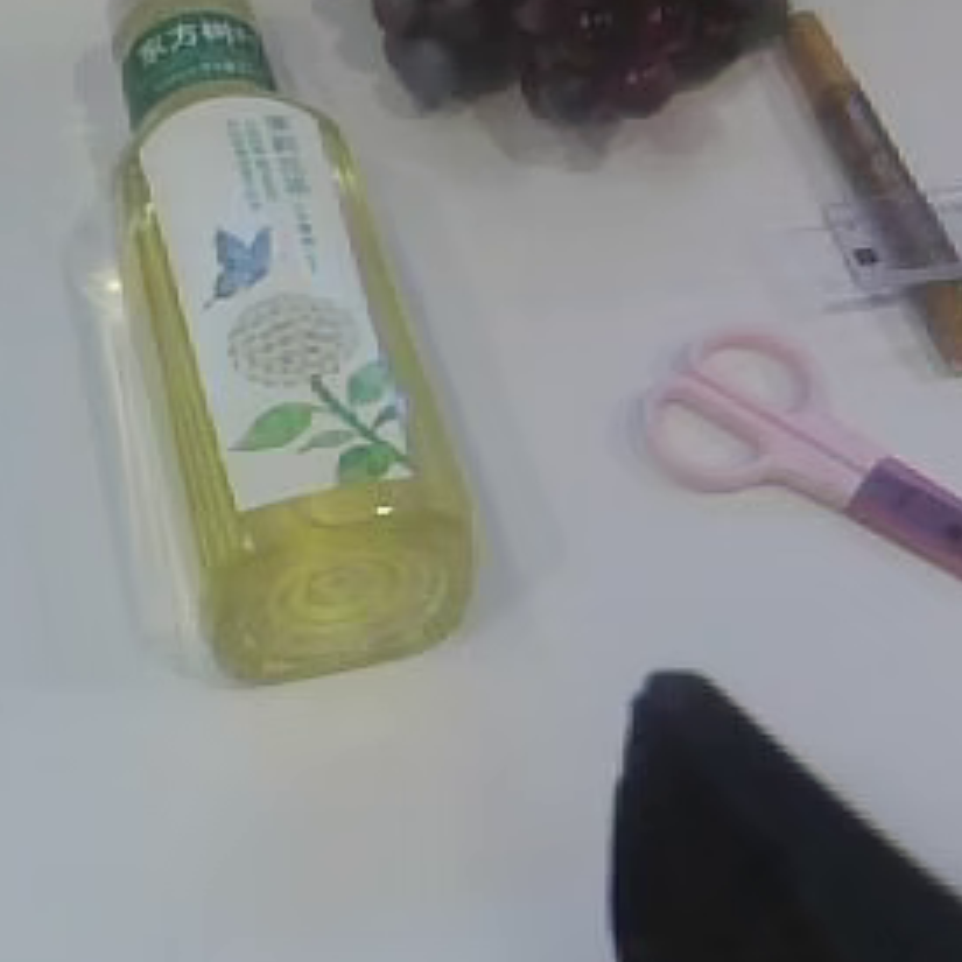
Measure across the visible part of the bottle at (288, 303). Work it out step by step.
True span ≈ 5.7 cm
Edges: (143, 337), (388, 280)
Span in pixels = √((388 - 143)² + (337 - 280)²) = 252 px
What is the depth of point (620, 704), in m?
0.383
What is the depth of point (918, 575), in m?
0.402
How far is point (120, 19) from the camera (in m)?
0.475
